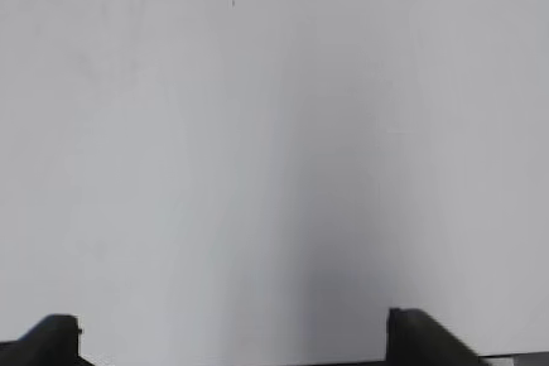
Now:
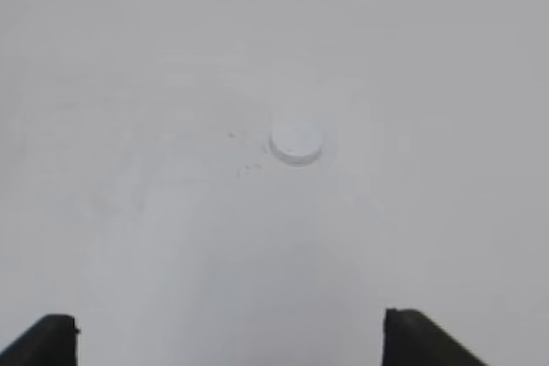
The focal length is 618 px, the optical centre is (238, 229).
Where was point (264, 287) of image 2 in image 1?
[281, 138]
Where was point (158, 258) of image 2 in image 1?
[162, 123]
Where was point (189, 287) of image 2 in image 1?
[201, 152]
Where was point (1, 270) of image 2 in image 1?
[5, 165]
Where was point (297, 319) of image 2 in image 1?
[320, 170]
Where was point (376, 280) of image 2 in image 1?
[405, 108]
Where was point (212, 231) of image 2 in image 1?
[216, 81]
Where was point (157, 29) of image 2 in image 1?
out of view
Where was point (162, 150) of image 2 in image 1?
out of view
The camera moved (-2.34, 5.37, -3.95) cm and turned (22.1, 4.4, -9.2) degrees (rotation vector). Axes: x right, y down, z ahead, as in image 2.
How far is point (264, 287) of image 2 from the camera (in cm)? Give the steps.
Same point in image 1: (281, 138)
Lens distortion: small
Without the rotation = (281, 138) rotated by (-22.1, -4.4, 9.2) degrees = (228, 383)
Disparity in y = 383 − 287 = 96 px
Pixels from centre = 383 − 229 = 154 px
Depth = (focal length × move down − pixels from centre × move ahead) / disparity = (618 × 5.37 − 154 × (-3.95)) / 96 = (3318.66 − (-608.3)) / 96 = 3926.96 / 96 = 40.9 cm
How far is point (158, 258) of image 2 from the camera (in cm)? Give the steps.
Same point in image 1: (162, 123)
Lens distortion: small
Without the rotation = (162, 123) rotated by (-22.1, -4.4, 9.2) degrees = (111, 349)
Disparity in y = 349 − 258 = 91 px
Pixels from centre = 349 − 229 = 120 px
Depth = (focal length × move down − pixels from centre × move ahead) / disparity = (618 × 5.37 − 120 × (-3.95)) / 91 = (3318.66 − (-474)) / 91 = 3792.66 / 91 = 41.7 cm
